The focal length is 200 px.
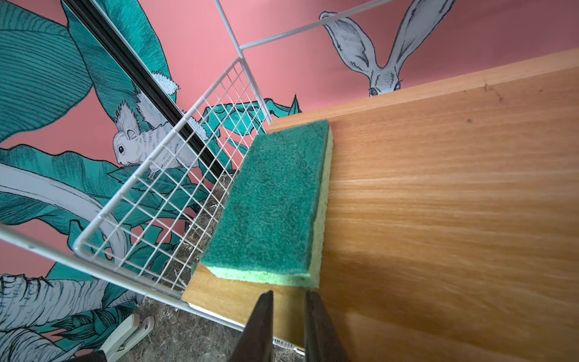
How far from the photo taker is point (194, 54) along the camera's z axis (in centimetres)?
42.6

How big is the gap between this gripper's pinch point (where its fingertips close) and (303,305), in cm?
1.4

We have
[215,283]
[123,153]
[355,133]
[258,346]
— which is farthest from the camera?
[123,153]

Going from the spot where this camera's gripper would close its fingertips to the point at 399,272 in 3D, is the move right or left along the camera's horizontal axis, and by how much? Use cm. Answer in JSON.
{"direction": "right", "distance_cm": 5.3}

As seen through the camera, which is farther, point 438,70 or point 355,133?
point 438,70

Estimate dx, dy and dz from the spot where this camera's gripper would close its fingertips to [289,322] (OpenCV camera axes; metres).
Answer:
(0.002, 0.013, 0.008)

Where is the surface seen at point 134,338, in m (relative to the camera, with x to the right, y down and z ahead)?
(-0.315, 0.291, 0.417)

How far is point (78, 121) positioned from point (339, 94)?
1.758 ft

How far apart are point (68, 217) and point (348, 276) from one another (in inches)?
22.63

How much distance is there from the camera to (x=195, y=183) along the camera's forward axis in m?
0.67

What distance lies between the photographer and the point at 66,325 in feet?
1.39

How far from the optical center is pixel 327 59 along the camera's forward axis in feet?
1.11

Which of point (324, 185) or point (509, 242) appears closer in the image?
point (509, 242)

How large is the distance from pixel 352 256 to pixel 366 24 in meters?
0.32

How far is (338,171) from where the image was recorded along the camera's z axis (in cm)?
14.9

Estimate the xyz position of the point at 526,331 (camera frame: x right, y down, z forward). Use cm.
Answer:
(8.2, 4.6, 6.9)

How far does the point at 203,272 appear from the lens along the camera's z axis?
0.471 feet

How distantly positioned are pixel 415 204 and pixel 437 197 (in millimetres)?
11

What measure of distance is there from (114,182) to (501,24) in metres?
0.72

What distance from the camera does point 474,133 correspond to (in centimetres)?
12.2

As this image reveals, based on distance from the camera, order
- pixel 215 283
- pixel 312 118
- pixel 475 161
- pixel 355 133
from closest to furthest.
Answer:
pixel 475 161 < pixel 215 283 < pixel 355 133 < pixel 312 118

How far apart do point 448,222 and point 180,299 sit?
0.17 meters

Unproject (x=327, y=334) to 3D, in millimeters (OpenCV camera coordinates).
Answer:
(14, 45, 67)

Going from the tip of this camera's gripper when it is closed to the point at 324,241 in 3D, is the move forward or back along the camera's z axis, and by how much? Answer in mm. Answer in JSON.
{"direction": "forward", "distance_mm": 25}

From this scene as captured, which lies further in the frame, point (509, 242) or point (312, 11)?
point (312, 11)

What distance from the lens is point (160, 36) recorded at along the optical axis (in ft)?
1.39

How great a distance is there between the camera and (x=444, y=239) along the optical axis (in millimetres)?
94
